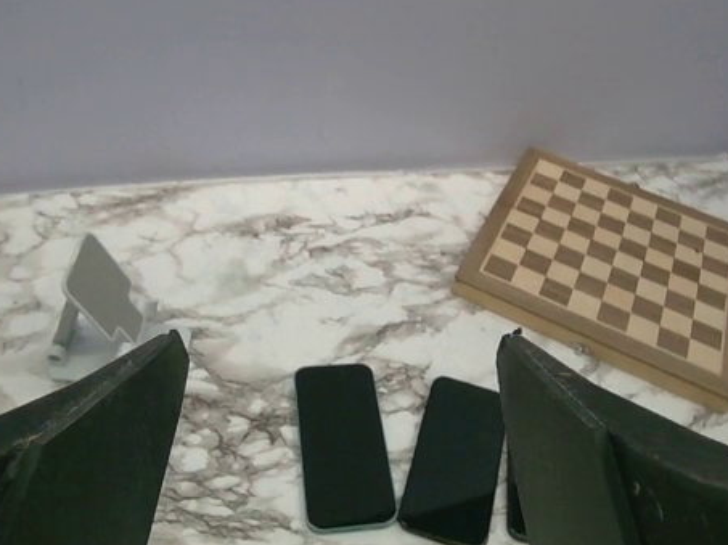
Q: The marble at (290,274) or the phone at (453,470): which one is farther away from the camera? Reply in plain English.
A: The marble, I'd say.
Q: How much is the distance from the phone at (453,470) to the marble at (290,274)? Give it in centimeters. Reply in plain English.
A: I get 26 centimeters.
Q: check: width of the phone at (453,470) < 20 centimeters? Return a boolean.
A: True
